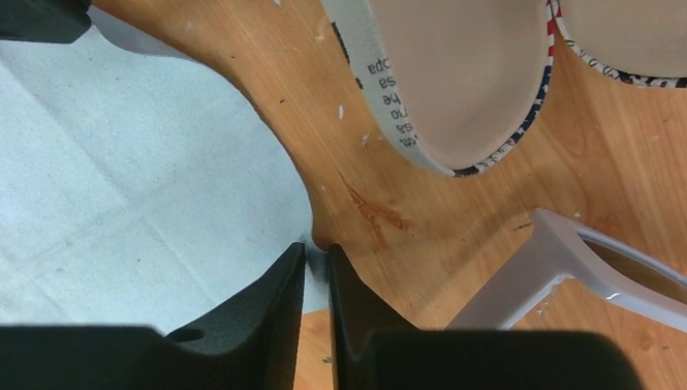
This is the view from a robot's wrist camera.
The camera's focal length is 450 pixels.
From the viewpoint of this shot, is the spot at column 257, row 23 under 2 inches away? Reply YES or NO.
Answer:
NO
What distance separates the spot at column 627, row 108 from the camera (inches)? Just the number.
Answer:
5.0
Find the distance between the spot at column 627, row 108 and the spot at column 445, row 235. (in inches) Just the number.
Answer:
2.5
How far away from the viewer does the spot at column 319, row 364 sit (inches)? Just the number.
Answer:
6.9
the camera and the spot at column 463, row 296 less than 8 inches apart? Reply YES or NO.
Answer:
YES
Please estimate how far the spot at column 463, row 296 lies from the spot at column 630, row 47. (in inches) Just the number.
Answer:
3.6
Tell me the distance between the spot at column 445, row 121 and the spot at column 319, row 364. (in inches) Just the number.
Answer:
4.6
Is the spot at column 630, row 47 less than 3.1 inches away from where the picture was taken? Reply YES or NO.
Answer:
NO
